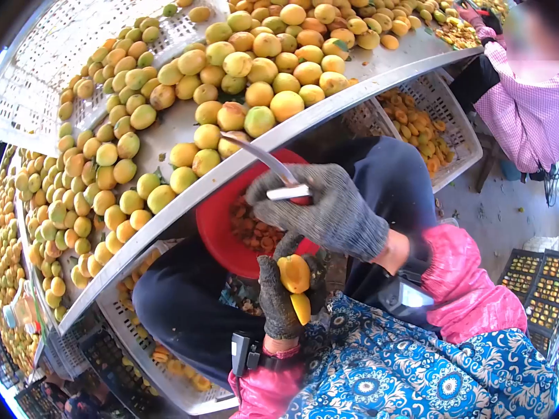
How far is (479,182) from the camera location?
680mm

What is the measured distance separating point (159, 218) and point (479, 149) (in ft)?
2.861

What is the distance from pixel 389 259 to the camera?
0.195 metres

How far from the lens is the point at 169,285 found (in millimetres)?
263

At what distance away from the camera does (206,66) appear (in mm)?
296

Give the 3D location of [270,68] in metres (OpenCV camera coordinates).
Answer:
(-0.015, -0.228, 0.294)

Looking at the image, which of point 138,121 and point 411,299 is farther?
point 138,121

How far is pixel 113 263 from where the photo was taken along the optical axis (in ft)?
0.895

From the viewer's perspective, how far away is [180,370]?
0.512m

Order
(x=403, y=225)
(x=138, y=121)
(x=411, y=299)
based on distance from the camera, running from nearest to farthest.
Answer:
1. (x=411, y=299)
2. (x=403, y=225)
3. (x=138, y=121)

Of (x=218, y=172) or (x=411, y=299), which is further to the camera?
(x=218, y=172)

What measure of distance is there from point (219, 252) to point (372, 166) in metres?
0.379

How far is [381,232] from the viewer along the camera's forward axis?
0.187m

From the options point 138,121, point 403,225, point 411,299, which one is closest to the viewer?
point 411,299

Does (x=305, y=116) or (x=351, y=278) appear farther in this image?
(x=351, y=278)

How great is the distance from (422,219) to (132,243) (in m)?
0.428

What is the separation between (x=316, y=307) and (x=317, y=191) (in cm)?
16.7

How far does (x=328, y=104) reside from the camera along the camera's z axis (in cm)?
28.2

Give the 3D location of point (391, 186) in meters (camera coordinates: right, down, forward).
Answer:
(0.149, -0.033, 0.259)

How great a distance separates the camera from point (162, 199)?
0.955ft

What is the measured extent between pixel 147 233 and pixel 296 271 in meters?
0.222

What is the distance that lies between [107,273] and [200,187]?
0.233m

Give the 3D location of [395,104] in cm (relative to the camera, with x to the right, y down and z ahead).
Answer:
(41.9, -39.3, 64.2)
